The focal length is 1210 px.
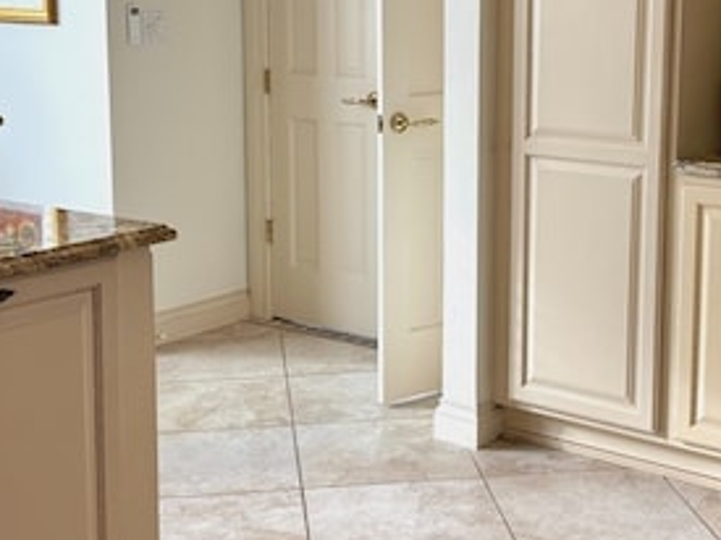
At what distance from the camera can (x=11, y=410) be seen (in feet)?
6.95

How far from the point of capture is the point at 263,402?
4.03m

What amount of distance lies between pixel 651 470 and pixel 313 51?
80.9 inches

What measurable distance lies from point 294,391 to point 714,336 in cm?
151

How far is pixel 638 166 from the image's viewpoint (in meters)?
3.17

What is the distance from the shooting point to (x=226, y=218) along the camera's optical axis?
481 cm

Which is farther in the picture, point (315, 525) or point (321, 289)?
point (321, 289)

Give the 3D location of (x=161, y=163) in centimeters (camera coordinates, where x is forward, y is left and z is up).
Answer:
(453, 73, 40)

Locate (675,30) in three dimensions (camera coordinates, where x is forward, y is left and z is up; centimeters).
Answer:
(304, -82, 62)

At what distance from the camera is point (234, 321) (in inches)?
193

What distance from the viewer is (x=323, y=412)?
392 cm

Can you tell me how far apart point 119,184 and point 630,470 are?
2.09m

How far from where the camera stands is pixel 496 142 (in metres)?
3.42

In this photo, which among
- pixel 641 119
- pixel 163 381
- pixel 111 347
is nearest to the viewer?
pixel 111 347

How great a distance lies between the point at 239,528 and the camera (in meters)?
3.15

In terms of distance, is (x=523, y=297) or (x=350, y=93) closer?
(x=523, y=297)

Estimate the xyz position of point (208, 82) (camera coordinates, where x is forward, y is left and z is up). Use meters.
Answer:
(4.62, 0.58, 0.72)

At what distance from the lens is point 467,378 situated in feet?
11.7

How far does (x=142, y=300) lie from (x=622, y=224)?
1.46 m

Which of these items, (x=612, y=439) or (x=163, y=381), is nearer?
(x=612, y=439)

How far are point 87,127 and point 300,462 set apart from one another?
1.62m

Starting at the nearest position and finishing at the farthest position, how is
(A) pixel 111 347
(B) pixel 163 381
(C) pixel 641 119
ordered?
(A) pixel 111 347 < (C) pixel 641 119 < (B) pixel 163 381

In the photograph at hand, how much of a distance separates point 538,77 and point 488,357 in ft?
2.78
